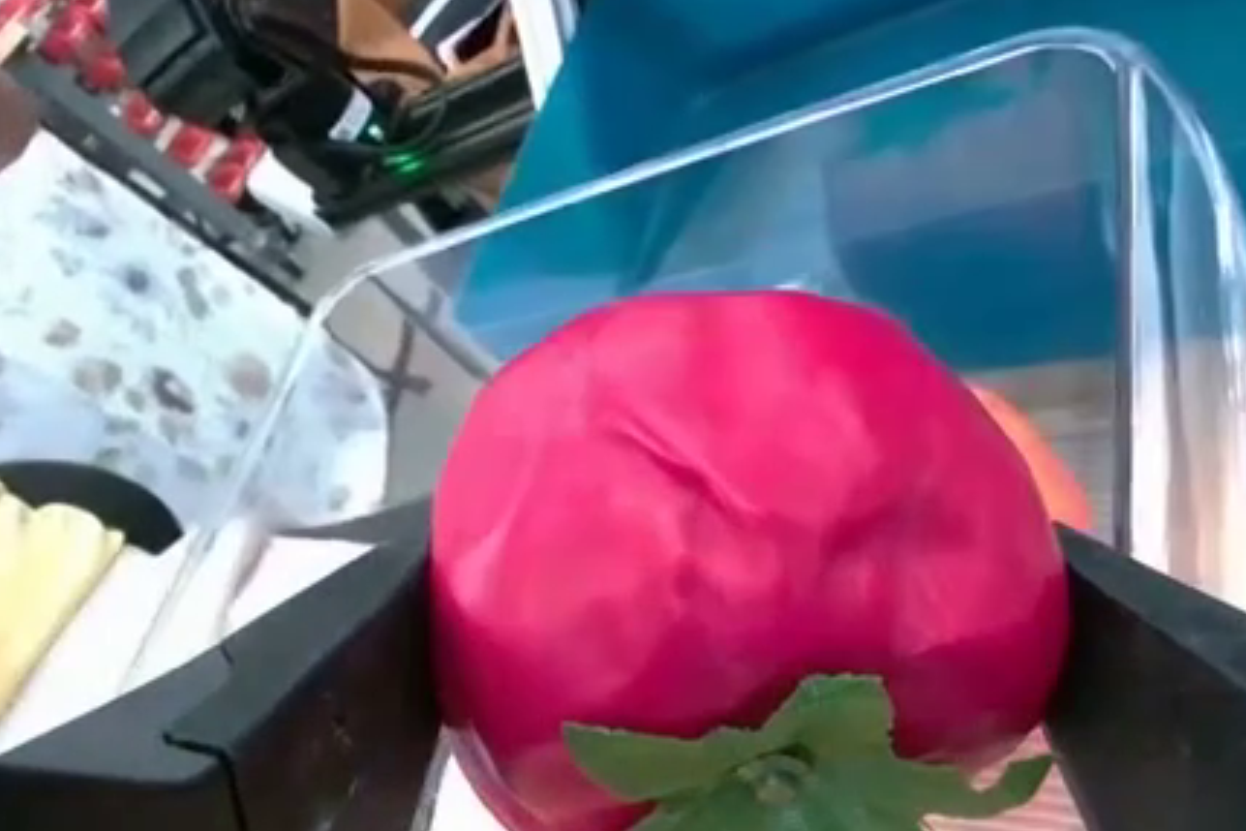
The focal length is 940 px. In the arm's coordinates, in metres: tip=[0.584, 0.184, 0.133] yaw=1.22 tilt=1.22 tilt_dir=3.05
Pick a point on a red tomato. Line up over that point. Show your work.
Red tomato: at (747, 568)
Going straight down, the gripper lands at: (739, 569)
Error right in the image ≈ 0.012 m
Error up in the image ≈ -0.017 m
Image right, in the arm's axes = (cos(yaw), sin(yaw)) = (cos(1.22), sin(1.22)) = (0.344, 0.939)
Image up, in the arm's axes = (-sin(yaw), cos(yaw)) = (-0.939, 0.344)
Move = error right · image right + error up · image up = 0.012 · (0.344, 0.939) + (-0.017) · (-0.939, 0.344) = (0.020, 0.005) m
Target = tip + move = (0.584, 0.184) + (0.020, 0.005) = (0.604, 0.189) m
Length of the move = √(0.020² + 0.005²) = 0.021 m
Lined up to begin with (within 0.02 m)? 0.021 ≥ 0.02, so no
